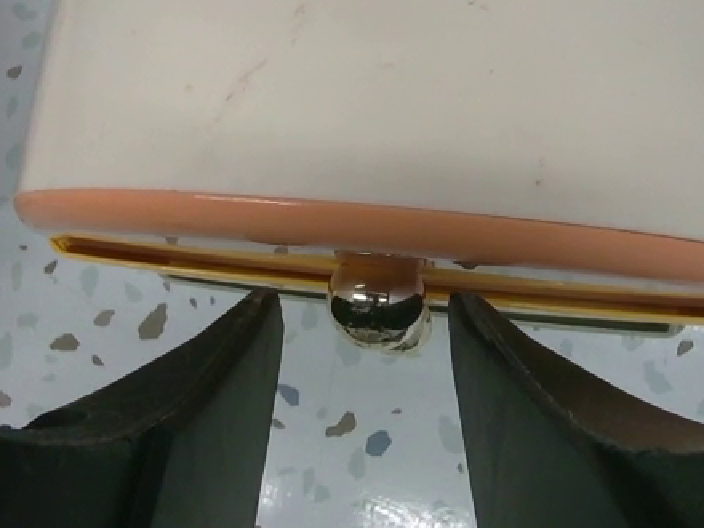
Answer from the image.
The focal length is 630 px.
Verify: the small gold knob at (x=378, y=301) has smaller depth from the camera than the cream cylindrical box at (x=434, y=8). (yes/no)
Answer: No.
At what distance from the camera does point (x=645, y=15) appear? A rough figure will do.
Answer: 11cm.
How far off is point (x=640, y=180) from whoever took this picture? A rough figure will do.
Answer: 10cm.
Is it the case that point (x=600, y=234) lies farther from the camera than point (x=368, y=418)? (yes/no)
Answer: No.
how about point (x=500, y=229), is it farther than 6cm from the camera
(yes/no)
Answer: Yes.
